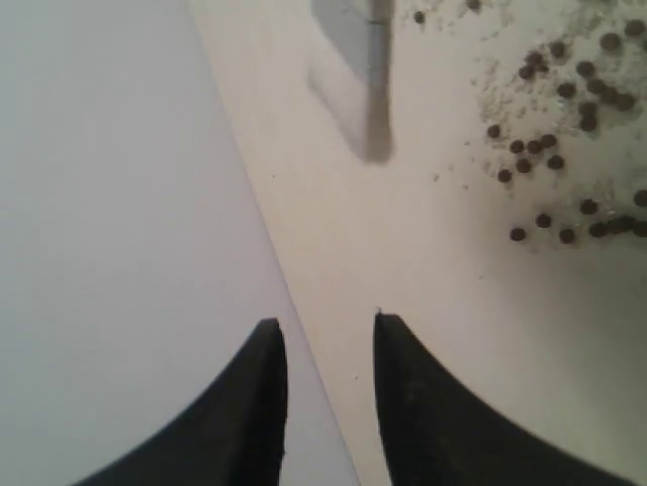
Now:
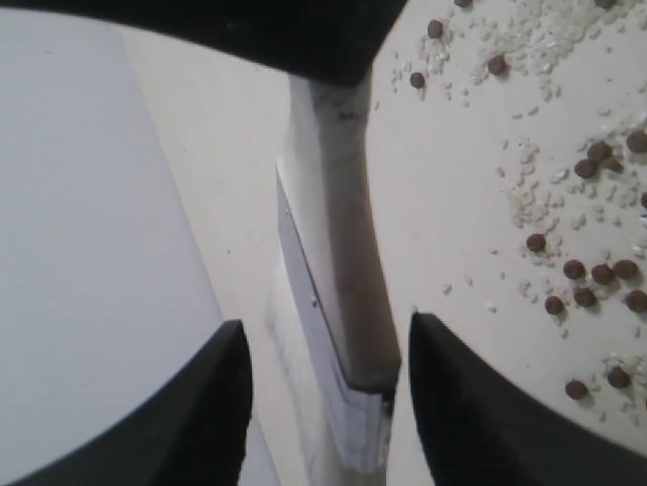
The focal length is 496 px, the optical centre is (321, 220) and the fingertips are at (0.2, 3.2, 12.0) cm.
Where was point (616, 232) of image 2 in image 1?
[543, 115]
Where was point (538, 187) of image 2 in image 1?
[496, 90]
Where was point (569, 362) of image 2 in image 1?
[513, 216]
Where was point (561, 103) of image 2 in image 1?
[512, 27]
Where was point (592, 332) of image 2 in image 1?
[528, 190]
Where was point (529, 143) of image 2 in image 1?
[492, 58]
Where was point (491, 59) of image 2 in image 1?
out of view
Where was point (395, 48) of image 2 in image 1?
out of view
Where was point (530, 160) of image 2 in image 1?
[492, 71]
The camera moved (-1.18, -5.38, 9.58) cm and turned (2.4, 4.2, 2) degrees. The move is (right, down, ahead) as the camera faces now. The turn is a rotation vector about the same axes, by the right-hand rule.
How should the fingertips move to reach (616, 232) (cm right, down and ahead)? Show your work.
Same point in image 1: (543, 115)
Lens distortion: small
With the camera's turn undone = (543, 115) rotated by (-2.4, -4.2, -2) degrees = (496, 132)
Disparity in x = 496 - 616 = -120 px
Pixels from centre = 496 - 321 = 175 px
Depth = (focal length · move right - pixels from centre · move ahead) / disparity = (496 · (-1.18) - 175 · 9.58) / (-120) = (-585.28 - 1676.5) / (-120) = -2261.78 / (-120) = 18.8 cm
Right of the camera ≈ 11.0 cm
Down from the camera ≈ 0.5 cm
From the fingertips = (right, down, depth) - fingertips = (11.0, 0.5, 18.8) - (0.2, 3.2, 12.0) = (10.8, -2.7, 6.8) cm
Between the fingers? no
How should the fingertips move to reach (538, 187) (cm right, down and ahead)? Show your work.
Same point in image 1: (496, 90)
Lens distortion: small
With the camera's turn undone = (496, 90) rotated by (-2.4, -4.2, -2) degrees = (450, 109)
Disparity in x = 450 - 538 = -88 px
Pixels from centre = 450 - 321 = 129 px
Depth = (focal length · move right - pixels from centre · move ahead) / disparity = (496 · (-1.18) - 129 · 9.58) / (-88) = (-585.28 - 1235.82) / (-88) = -1821.1 / (-88) = 20.7 cm
Right of the camera ≈ 8.9 cm
Down from the camera ≈ -1.3 cm
From the fingertips = (right, down, depth) - fingertips = (8.9, -1.3, 20.7) - (0.2, 3.2, 12.0) = (8.7, -4.5, 8.7) cm
Between the fingers? no
